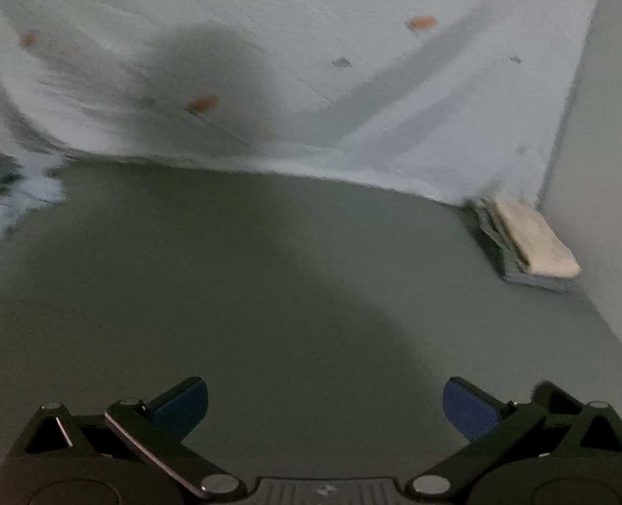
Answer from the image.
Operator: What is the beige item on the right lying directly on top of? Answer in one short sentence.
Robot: The beige item is lying on top of folded grey cloth.
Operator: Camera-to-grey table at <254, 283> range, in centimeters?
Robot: 56.7
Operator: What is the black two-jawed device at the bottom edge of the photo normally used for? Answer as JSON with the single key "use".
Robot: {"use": "gripping objects"}
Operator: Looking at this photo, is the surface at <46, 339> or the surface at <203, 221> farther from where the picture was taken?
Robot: surface at <203, 221>
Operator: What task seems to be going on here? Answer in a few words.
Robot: Folding and stacking cloths
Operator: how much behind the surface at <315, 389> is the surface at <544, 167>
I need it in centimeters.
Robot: 39.8
